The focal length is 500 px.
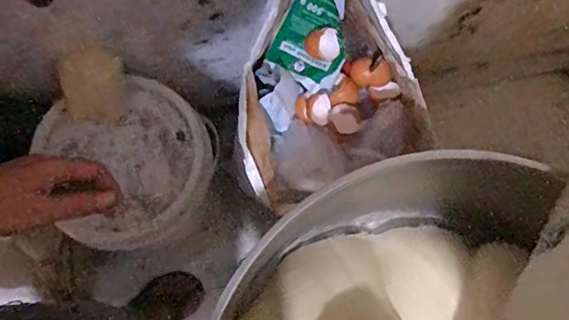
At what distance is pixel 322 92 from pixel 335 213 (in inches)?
6.50

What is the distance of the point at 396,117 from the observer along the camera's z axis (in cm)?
61.2

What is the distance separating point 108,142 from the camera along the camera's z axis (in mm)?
887

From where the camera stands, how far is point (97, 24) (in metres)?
0.76

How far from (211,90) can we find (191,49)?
0.637ft

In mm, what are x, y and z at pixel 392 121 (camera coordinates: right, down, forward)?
(134, -47, 615)

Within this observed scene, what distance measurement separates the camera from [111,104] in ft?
2.96

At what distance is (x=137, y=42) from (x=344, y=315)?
55.9cm

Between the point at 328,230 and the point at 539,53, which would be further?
the point at 539,53

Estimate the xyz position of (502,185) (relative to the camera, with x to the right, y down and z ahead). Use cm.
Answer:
(28.4, 3.3, 64.5)

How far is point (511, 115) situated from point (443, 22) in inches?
17.24

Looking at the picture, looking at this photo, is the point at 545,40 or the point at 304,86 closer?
the point at 304,86

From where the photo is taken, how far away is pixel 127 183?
2.857 ft

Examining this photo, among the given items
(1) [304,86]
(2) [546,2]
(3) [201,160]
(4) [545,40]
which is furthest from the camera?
(4) [545,40]

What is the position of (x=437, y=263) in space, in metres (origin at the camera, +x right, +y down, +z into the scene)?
(0.210, 0.143, 0.679)

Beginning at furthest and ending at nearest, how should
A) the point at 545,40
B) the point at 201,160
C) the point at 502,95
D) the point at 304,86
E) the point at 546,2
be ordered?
the point at 502,95 > the point at 545,40 > the point at 546,2 > the point at 201,160 > the point at 304,86

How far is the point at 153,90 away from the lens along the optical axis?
0.90m

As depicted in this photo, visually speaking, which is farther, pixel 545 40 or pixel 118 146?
pixel 545 40

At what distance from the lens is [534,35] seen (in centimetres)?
109.3

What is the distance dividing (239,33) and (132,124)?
252mm

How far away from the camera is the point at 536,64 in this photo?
1212 millimetres

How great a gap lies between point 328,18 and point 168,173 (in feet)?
1.31

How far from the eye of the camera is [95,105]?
2.923 ft
